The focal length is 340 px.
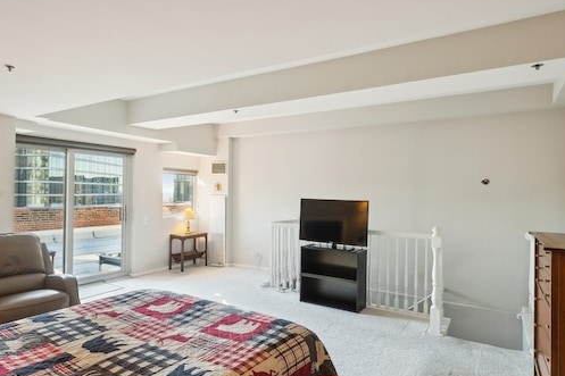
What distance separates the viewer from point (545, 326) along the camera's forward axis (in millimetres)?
2073

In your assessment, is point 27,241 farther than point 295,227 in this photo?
No

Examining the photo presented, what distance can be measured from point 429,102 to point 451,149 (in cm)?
75

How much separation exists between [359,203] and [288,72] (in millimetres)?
1913

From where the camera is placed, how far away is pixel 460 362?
2.92 metres

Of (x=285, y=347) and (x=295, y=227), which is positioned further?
(x=295, y=227)

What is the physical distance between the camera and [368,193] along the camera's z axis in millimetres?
5583

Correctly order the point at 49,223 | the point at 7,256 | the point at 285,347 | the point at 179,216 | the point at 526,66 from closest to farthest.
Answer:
1. the point at 285,347
2. the point at 526,66
3. the point at 7,256
4. the point at 49,223
5. the point at 179,216

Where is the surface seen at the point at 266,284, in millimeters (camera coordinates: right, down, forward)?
(-253, 1569, 5466)

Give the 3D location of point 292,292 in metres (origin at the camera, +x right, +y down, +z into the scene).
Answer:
(0.16, 1.61, 5.18)

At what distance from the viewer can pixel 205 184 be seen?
7.30 metres

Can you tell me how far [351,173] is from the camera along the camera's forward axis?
5.75m

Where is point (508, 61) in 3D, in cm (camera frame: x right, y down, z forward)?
(174, -96, 266)

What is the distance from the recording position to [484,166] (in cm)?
473

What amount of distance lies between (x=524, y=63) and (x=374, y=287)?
381 cm

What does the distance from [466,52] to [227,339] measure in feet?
9.29

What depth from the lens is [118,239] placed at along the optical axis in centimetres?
600

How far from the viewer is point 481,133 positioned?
4.78 meters

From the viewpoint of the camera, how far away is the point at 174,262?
21.8 feet

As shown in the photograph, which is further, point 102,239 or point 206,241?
point 206,241

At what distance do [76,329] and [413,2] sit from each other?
261 cm

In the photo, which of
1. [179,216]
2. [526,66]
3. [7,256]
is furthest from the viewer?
[179,216]

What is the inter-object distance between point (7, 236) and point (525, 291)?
6.29 m
